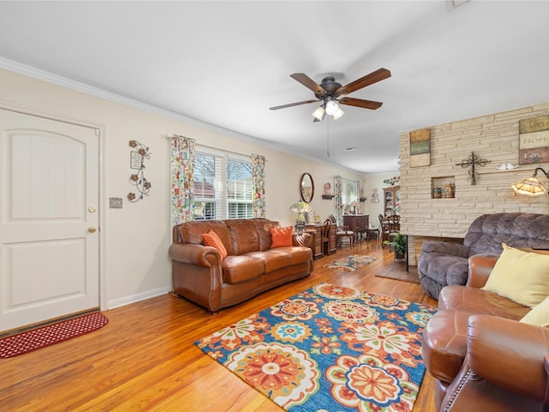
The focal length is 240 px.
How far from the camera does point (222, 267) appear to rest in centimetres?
271

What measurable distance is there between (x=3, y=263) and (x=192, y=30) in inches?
103

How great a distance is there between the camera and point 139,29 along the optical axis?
1.83 m

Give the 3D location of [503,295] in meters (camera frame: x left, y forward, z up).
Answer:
(-1.65, 1.72, -0.65)

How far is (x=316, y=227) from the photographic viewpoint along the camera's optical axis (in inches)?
210

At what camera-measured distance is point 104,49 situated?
206 centimetres

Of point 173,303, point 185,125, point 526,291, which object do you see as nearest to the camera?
point 526,291

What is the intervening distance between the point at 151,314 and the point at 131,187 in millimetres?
1517

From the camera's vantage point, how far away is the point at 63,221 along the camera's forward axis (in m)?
2.51

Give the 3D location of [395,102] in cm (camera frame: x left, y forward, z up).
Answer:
(-155, 308, 132)

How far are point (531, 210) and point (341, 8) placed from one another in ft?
12.2

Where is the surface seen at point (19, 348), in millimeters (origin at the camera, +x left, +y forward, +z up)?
(2056, 1968, -1154)

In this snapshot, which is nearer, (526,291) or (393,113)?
(526,291)

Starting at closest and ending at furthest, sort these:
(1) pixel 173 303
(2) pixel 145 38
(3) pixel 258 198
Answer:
(2) pixel 145 38 → (1) pixel 173 303 → (3) pixel 258 198

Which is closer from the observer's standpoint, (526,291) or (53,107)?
(526,291)

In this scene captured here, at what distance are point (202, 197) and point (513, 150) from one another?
15.1ft

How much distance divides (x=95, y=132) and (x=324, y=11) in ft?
8.67

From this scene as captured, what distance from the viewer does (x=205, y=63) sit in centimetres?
224

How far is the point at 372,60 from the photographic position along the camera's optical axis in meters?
2.17

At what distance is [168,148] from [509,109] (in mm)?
4780

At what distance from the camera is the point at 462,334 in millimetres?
1156

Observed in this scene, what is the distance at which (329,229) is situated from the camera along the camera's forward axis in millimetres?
5654

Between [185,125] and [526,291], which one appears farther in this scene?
[185,125]
